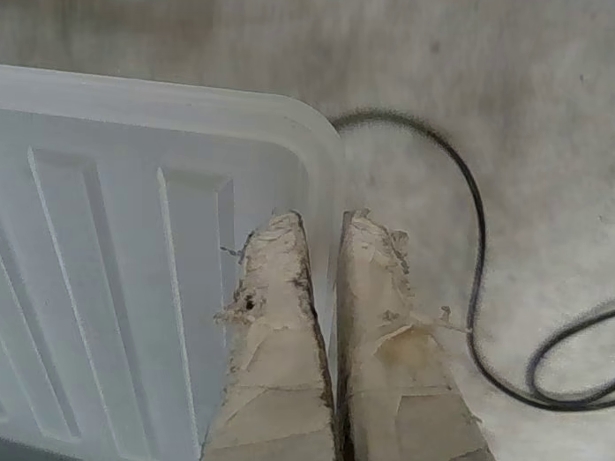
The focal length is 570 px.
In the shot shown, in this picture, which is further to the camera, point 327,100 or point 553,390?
point 553,390

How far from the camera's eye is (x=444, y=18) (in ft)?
1.450

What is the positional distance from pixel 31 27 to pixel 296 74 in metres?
0.207

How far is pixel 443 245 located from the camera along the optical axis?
0.501m

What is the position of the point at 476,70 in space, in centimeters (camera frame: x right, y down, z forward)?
(12.9, -12.3, 45.5)

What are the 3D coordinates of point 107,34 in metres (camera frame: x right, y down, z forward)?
(-0.155, -0.150, 0.435)

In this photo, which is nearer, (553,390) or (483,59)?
(483,59)

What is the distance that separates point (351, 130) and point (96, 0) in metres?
0.219

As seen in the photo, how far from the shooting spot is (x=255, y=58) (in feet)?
1.461

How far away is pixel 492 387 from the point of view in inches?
22.02

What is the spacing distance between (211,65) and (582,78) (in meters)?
0.289

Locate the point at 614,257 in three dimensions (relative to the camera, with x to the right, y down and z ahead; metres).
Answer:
(0.267, 0.025, 0.509)

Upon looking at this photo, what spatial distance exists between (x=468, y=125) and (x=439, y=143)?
2.5 cm

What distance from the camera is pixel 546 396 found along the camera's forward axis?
0.560 meters

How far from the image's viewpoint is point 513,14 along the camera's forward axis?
443mm

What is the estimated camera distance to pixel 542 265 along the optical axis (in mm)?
508

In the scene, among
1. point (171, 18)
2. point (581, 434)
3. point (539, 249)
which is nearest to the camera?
point (171, 18)

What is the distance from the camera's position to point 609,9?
445mm

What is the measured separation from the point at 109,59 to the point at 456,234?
1.046 ft

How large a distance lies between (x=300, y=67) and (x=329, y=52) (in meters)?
0.025

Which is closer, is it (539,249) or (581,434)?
(539,249)

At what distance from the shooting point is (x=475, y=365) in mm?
546

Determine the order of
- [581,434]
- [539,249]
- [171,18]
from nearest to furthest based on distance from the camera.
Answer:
1. [171,18]
2. [539,249]
3. [581,434]
